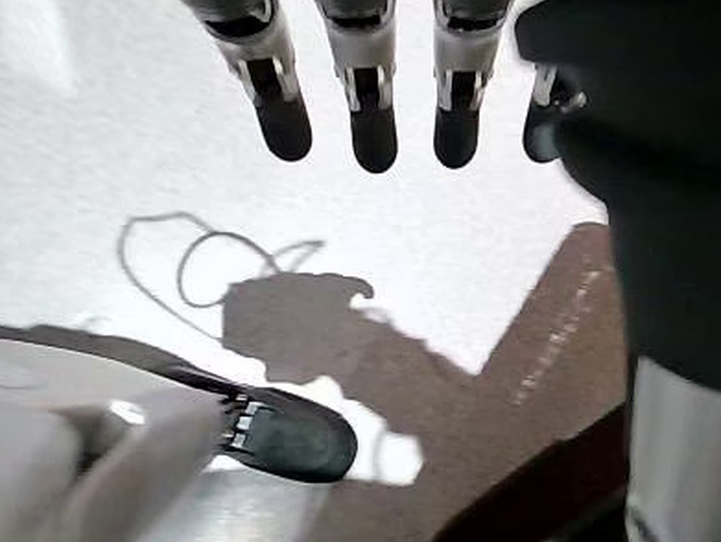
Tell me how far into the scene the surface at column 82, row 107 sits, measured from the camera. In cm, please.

54.1 cm.

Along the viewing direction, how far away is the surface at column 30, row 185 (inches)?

20.8 in.

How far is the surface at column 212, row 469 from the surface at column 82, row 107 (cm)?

34.7 cm.

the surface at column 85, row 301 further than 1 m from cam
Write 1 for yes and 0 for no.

0

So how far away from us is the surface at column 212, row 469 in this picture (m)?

0.531 m.

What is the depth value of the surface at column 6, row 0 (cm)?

54.0 cm.

